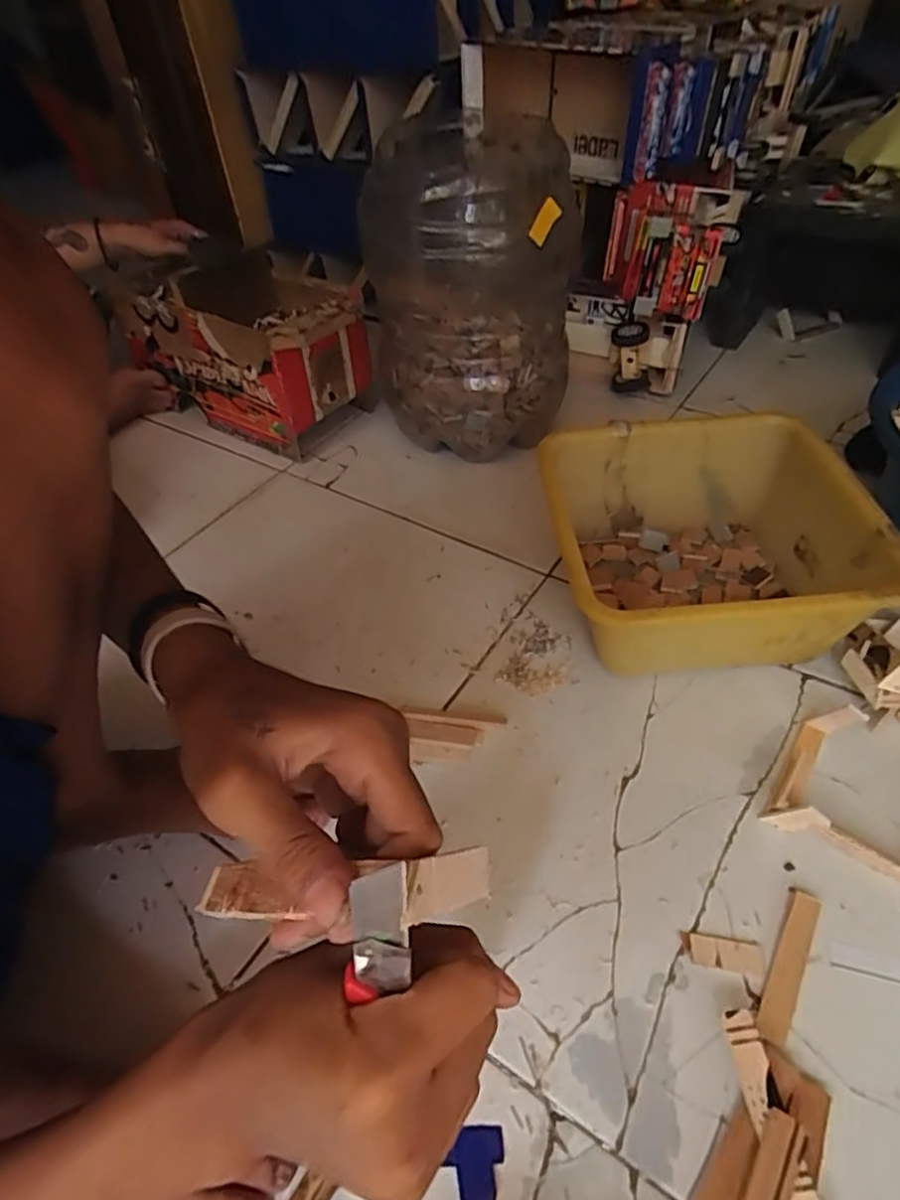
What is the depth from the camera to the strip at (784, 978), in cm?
41.9
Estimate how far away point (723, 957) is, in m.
0.42
